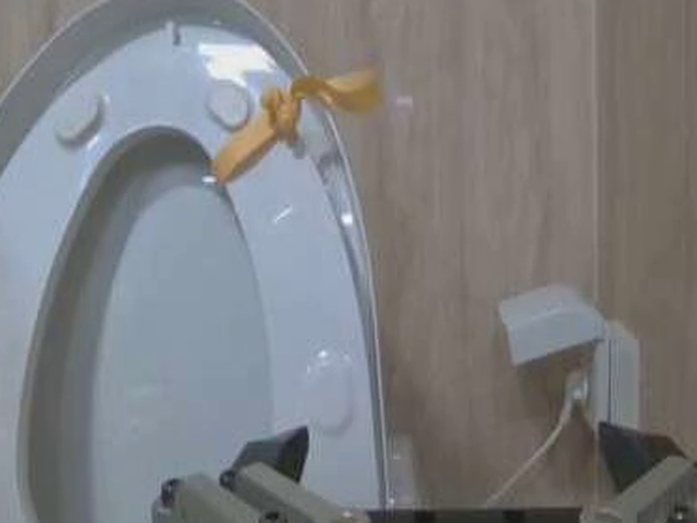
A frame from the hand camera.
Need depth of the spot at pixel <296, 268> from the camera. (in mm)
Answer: 509 millimetres
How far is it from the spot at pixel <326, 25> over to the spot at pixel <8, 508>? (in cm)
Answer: 53.0 centimetres
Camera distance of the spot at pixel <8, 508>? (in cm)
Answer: 51.3 centimetres
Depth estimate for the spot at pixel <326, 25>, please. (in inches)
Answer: 31.4 inches
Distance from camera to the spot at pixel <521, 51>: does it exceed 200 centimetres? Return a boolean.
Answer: false
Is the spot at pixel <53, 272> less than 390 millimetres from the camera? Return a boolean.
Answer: false
